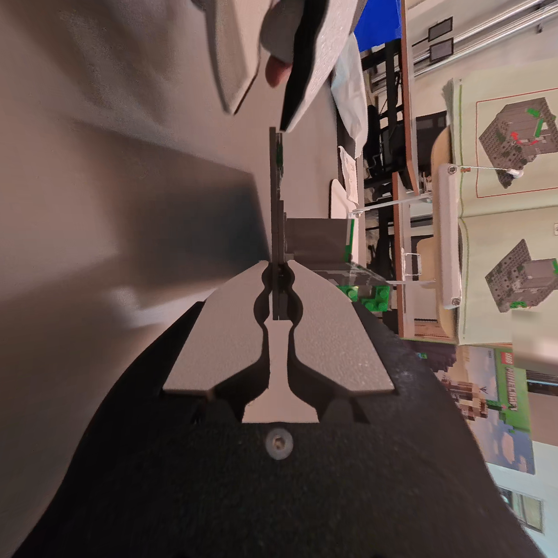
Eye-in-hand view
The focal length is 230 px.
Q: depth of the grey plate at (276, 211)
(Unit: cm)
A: 11.9cm
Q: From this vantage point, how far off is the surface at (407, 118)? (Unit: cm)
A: 149.2cm
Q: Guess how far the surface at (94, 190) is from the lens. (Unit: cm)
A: 12.2cm
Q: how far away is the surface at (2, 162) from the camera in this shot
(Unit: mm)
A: 96mm
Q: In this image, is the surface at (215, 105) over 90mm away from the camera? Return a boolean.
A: True
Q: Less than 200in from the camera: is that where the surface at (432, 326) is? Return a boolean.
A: True
